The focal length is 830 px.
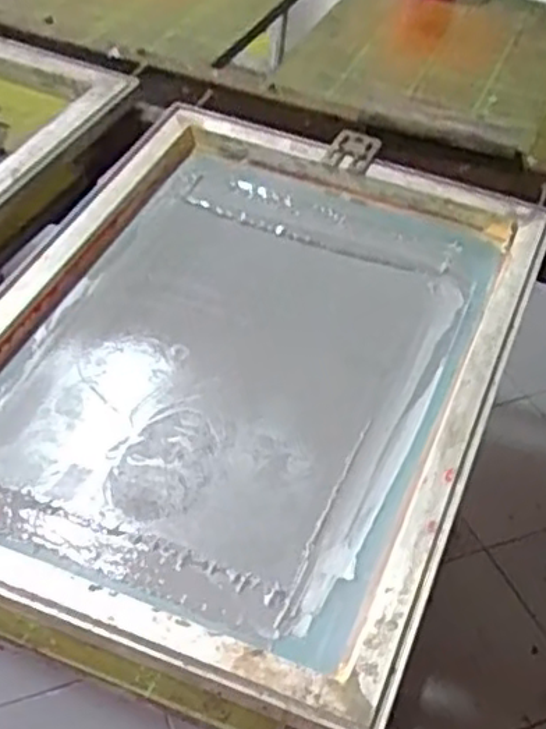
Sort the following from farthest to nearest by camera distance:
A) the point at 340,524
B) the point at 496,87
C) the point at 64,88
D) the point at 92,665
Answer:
the point at 496,87 > the point at 64,88 > the point at 340,524 > the point at 92,665

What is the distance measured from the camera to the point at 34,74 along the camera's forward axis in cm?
112.6

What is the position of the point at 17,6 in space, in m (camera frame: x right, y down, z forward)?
(-0.375, -0.509, 1.333)

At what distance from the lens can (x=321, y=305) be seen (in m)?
0.874

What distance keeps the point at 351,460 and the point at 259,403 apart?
0.345 ft

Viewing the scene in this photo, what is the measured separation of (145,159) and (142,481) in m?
0.451

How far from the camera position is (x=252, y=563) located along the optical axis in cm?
63.6

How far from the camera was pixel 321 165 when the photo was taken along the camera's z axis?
1015mm

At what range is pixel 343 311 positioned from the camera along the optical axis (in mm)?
866

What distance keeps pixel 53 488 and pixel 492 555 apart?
136.5cm

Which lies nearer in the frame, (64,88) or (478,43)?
(64,88)

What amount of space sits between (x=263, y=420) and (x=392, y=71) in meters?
0.889

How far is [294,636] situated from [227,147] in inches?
25.28

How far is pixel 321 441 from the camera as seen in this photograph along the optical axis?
2.423ft

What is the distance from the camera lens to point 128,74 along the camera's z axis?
3.723 ft

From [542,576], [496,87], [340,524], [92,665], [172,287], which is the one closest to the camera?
[92,665]

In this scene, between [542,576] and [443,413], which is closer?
[443,413]

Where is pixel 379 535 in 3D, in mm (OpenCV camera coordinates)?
(87, 141, 663)

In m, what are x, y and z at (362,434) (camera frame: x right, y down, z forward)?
(0.080, 0.065, 0.744)

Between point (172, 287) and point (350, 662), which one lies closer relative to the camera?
point (350, 662)

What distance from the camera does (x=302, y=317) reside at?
2.817 feet

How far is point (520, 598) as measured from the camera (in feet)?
5.759

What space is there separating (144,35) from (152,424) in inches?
35.80
